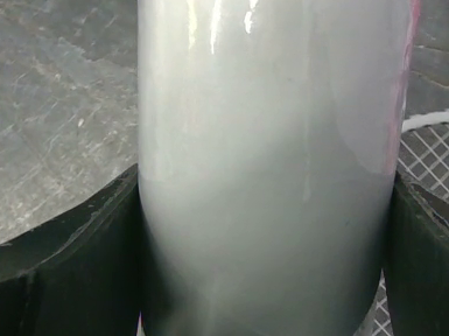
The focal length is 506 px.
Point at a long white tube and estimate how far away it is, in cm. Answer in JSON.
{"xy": [281, 56], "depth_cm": 9.2}
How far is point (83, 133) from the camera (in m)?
0.320
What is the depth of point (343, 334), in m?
0.112
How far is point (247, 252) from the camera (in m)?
0.101
